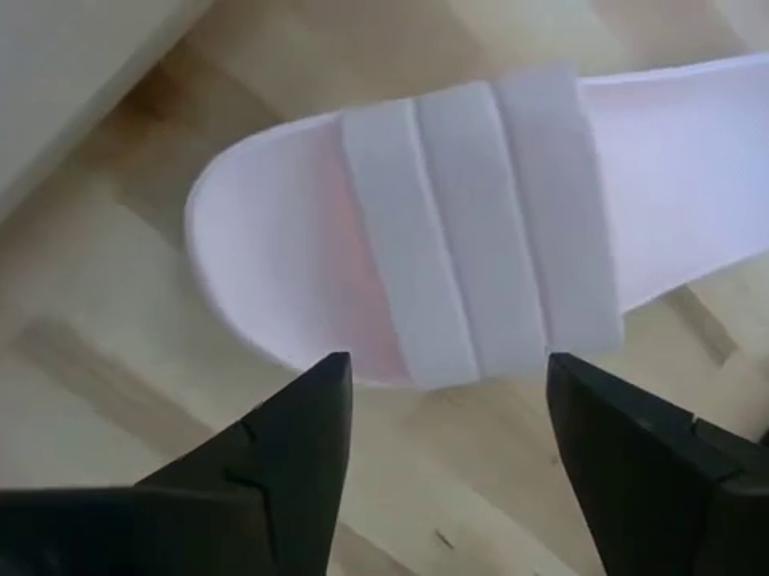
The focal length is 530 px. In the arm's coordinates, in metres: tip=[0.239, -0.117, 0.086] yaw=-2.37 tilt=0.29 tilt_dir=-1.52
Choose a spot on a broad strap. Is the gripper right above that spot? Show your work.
Broad strap: at (471, 154)
Where the gripper would land: (408, 313)
Gap right in the image ~ 0.018 m
Gap up in the image ~ 0.050 m
Image right, in the arm's axes = (cos(yaw), sin(yaw)) = (cos(-2.37), sin(-2.37)) = (-0.717, -0.697)
Image up, in the arm's axes = (-sin(yaw), cos(yaw)) = (0.697, -0.717)
Move = gap right * image right + gap up * image up = 0.018 * (-0.717, -0.697) + 0.050 * (0.697, -0.717) = (0.022, -0.048) m
New position = tip + move = (0.239, -0.117) + (0.022, -0.048) = (0.261, -0.165) m
Length of the move = sqrt(0.022**2 + (-0.048)**2) = 0.053 m
Lined up (within 0.02 m)? 0.053 >= 0.02, so no
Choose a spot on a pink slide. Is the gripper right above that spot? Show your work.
Pink slide: at (436, 232)
Where the gripper would land: (408, 313)
Gap right in the image ~ 0.009 m
Gap up in the image ~ 0.026 m
Image right, in the arm's axes = (cos(yaw), sin(yaw)) = (cos(-2.37), sin(-2.37)) = (-0.717, -0.697)
Image up, in the arm's axes = (-sin(yaw), cos(yaw)) = (0.697, -0.717)
Move = gap right * image right + gap up * image up = 0.009 * (-0.717, -0.697) + 0.026 * (0.697, -0.717) = (0.012, -0.025) m
New position = tip + move = (0.239, -0.117) + (0.012, -0.025) = (0.251, -0.142) m
Length of the move = sqrt(0.012**2 + (-0.025)**2) = 0.028 m
Lined up (within 0.02 m)? 0.028 >= 0.02, so no
